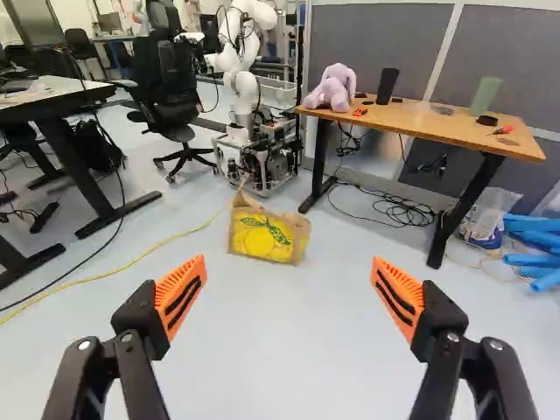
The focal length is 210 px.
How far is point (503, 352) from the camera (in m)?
0.095
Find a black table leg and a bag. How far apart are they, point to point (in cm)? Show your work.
Black table leg: at (448, 222), depth ≈ 119.6 cm
Bag: at (261, 234), depth ≈ 115.9 cm
Difference across the image ≈ 107.1 cm
Depth difference = 119.6 - 115.9 = 3.7 cm
Straight-line distance = sqrt(difference across the image^2 + depth difference^2) = sqrt(107.1^2 + 3.7^2) = 107.2 cm
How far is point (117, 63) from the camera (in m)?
4.545
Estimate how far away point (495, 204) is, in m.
1.158
